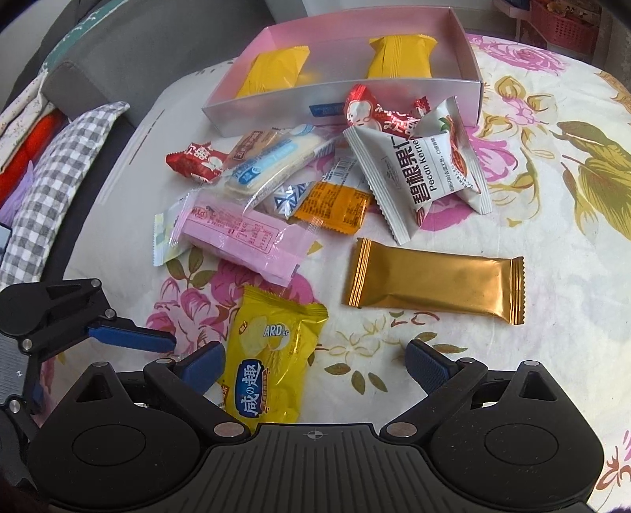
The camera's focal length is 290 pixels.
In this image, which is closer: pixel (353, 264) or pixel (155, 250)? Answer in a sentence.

Pixel (353, 264) is nearer the lens.

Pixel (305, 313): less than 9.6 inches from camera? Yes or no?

yes

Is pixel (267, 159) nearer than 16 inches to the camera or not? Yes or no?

yes

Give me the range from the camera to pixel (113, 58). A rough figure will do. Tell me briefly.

About 14 inches.

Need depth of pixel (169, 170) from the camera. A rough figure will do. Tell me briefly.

Depth: 11 inches.

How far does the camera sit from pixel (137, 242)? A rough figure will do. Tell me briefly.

10 inches or so.

